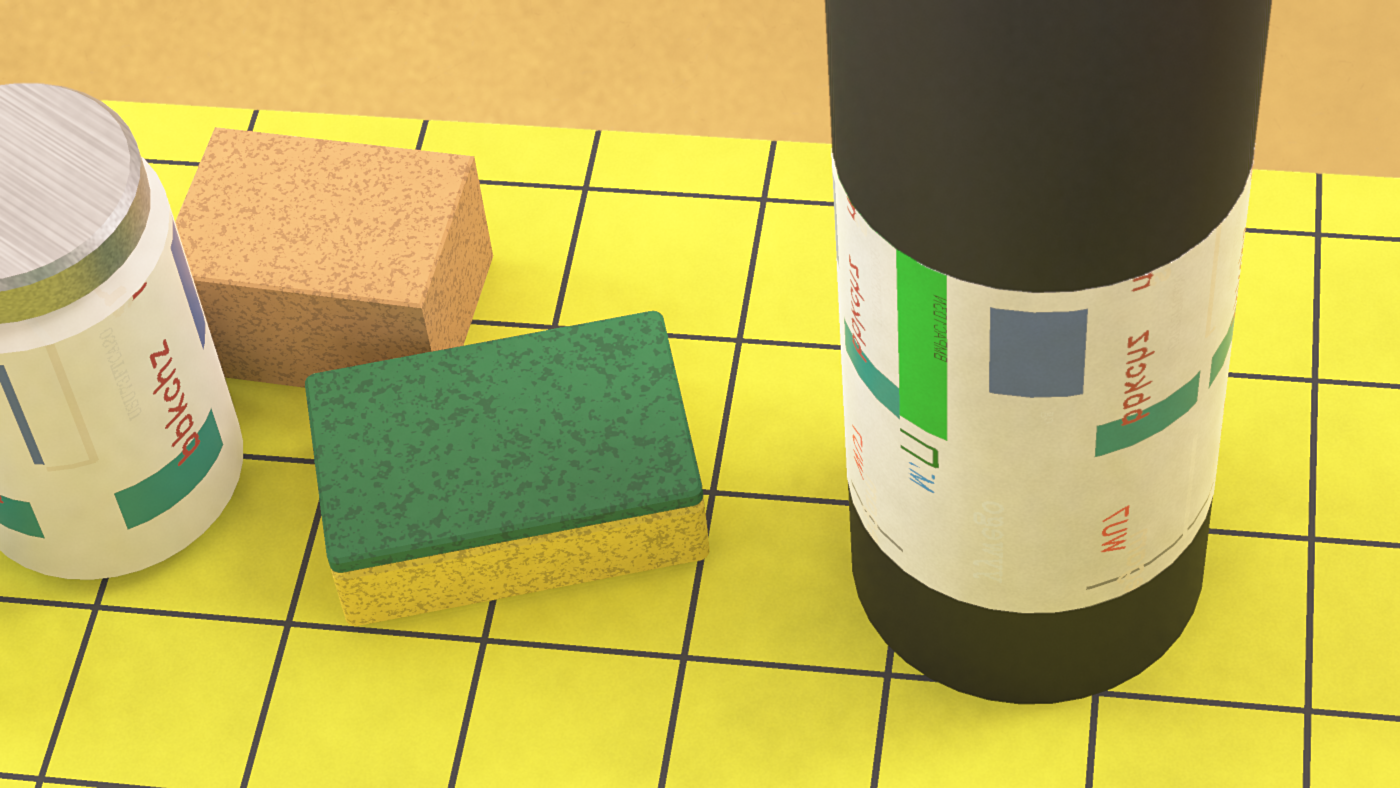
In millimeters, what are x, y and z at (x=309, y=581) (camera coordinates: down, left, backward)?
(48, 99, -741)

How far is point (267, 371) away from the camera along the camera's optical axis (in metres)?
0.777

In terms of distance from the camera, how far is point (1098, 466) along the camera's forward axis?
630 millimetres

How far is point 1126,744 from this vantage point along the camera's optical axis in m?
0.696

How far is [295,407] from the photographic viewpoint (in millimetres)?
776

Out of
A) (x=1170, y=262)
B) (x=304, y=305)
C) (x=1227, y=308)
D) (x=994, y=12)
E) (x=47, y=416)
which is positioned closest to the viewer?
(x=994, y=12)

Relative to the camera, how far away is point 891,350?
0.621m

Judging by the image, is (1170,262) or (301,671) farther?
(301,671)

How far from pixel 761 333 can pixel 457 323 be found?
3.19 inches

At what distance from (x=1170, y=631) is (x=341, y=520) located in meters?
0.203

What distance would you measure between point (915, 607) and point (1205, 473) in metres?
0.076

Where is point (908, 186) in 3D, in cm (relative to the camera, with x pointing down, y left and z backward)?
(-4.1, -4.1, -57.4)

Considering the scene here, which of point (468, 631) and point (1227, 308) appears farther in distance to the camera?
point (468, 631)

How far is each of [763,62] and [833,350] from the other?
1.207 meters

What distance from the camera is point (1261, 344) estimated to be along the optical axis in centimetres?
76.7

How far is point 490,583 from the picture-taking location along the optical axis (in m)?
0.726

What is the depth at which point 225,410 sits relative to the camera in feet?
2.431
